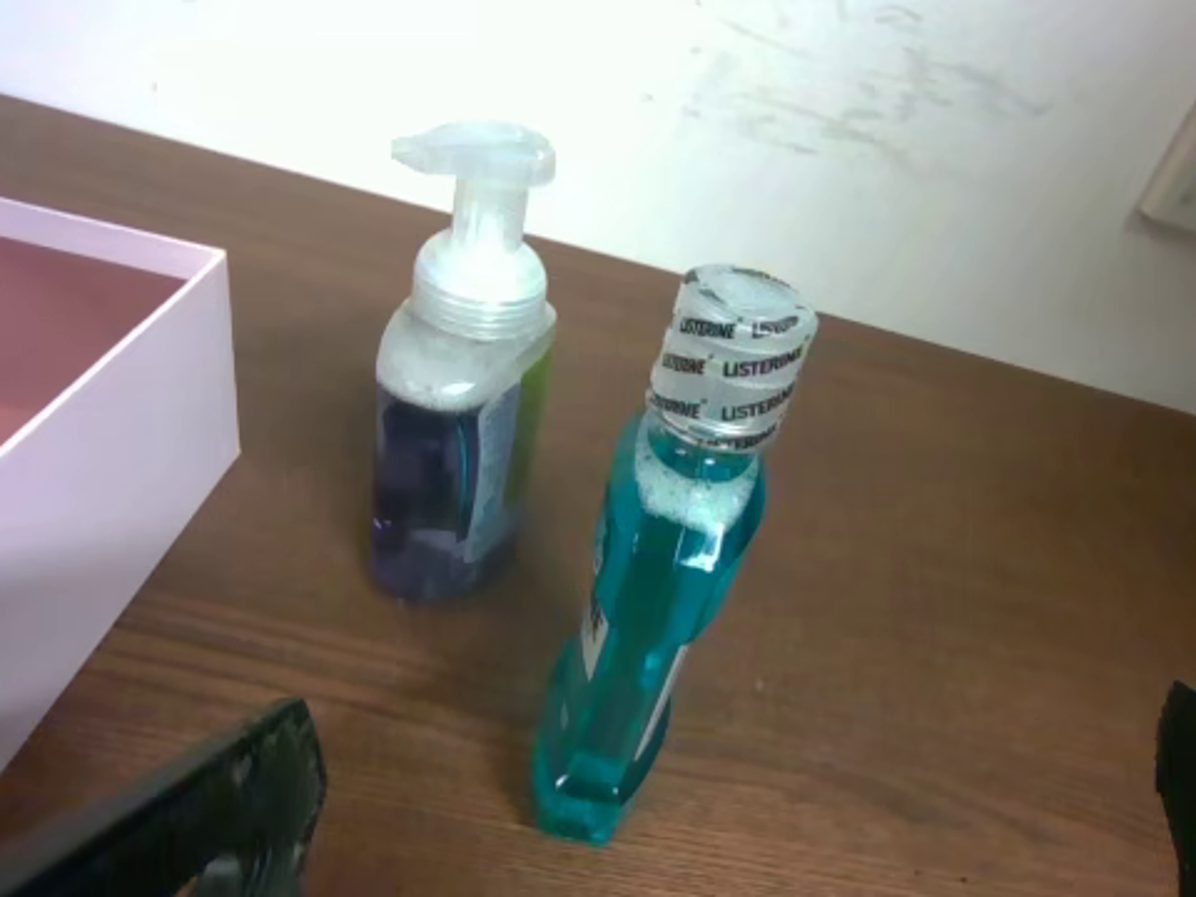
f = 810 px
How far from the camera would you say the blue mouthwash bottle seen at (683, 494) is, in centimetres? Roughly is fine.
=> 18
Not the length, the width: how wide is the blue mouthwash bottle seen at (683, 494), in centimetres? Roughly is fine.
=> 4
